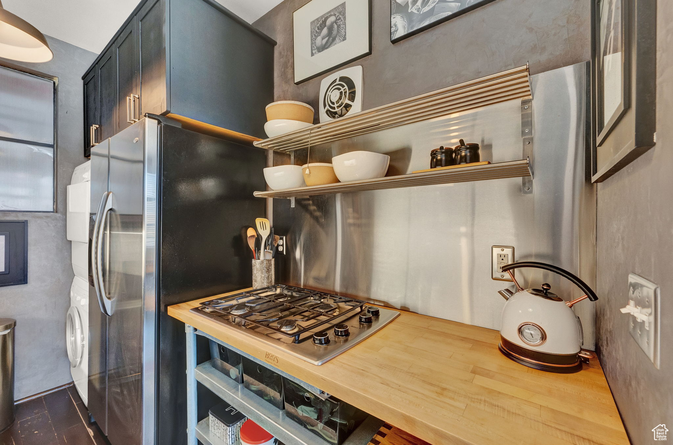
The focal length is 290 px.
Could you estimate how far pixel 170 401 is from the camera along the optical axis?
52.9 inches

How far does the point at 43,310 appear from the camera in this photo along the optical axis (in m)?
2.28

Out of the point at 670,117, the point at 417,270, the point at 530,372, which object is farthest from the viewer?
the point at 417,270

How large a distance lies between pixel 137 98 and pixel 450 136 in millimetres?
1672

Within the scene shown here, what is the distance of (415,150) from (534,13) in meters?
0.60

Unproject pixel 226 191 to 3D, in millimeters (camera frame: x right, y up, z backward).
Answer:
(-633, 176, -1650)

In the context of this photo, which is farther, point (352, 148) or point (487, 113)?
point (352, 148)

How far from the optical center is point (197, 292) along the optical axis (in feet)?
4.91

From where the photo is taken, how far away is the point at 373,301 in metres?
1.38

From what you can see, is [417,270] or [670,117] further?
[417,270]

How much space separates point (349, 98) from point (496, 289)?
112 centimetres

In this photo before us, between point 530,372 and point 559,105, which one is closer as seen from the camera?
point 530,372

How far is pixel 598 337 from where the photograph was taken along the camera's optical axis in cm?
85

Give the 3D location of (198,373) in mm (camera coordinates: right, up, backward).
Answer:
(-593, -651, -1231)

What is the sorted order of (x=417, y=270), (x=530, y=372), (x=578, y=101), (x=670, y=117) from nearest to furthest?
(x=670, y=117) < (x=530, y=372) < (x=578, y=101) < (x=417, y=270)

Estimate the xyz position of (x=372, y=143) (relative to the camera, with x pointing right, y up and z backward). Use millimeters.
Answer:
(176, 382, -1386)

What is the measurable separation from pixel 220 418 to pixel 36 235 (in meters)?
2.26

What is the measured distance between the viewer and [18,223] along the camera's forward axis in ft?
7.13

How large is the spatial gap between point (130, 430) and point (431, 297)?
1.56 metres

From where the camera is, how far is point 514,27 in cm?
104

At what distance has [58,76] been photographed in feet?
7.68

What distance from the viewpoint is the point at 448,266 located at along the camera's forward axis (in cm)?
115

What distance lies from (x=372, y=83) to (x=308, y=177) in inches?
23.0
